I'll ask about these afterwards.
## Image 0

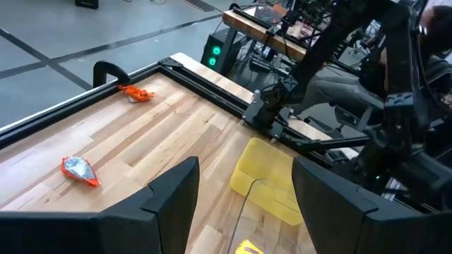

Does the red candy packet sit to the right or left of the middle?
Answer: left
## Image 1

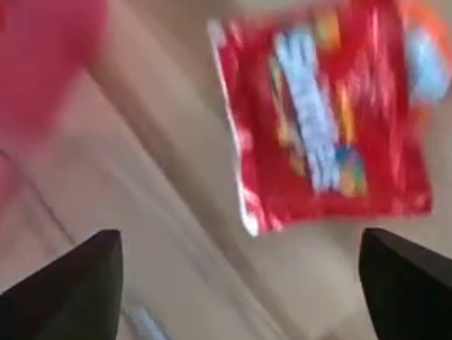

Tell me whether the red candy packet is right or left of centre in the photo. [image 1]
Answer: right
